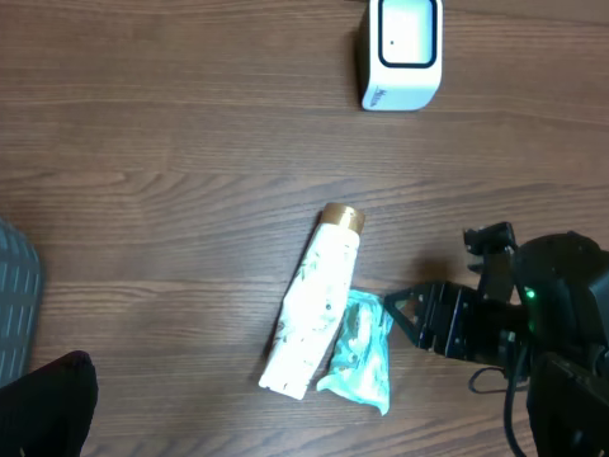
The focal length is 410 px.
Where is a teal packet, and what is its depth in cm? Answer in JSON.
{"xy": [355, 378], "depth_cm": 42.7}
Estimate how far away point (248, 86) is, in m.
0.513
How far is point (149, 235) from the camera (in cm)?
45.9
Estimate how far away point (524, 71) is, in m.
0.582
